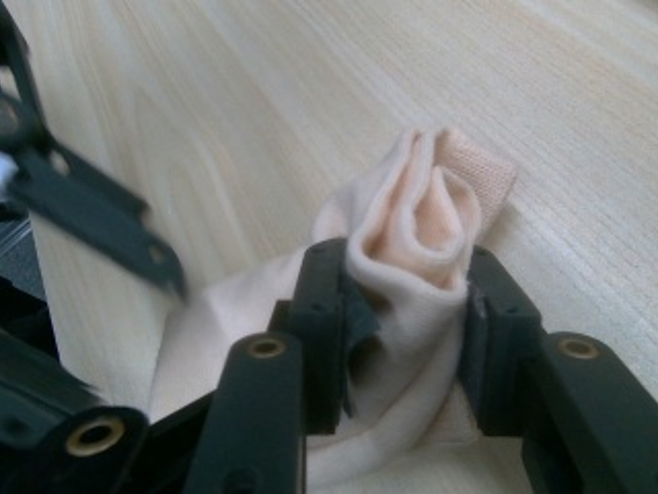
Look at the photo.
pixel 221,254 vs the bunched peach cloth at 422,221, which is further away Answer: Pixel 221,254, it's more distant.
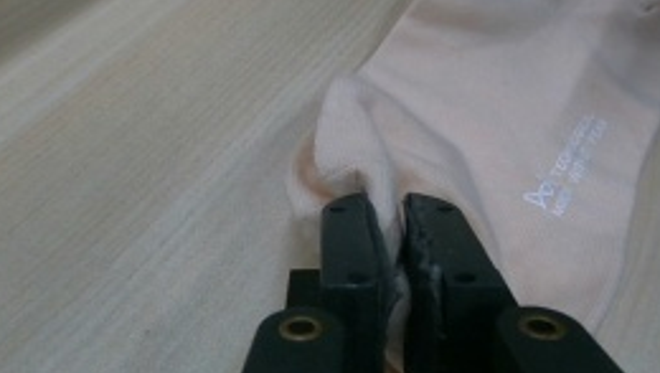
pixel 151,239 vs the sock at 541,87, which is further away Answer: The sock at 541,87, it's more distant.
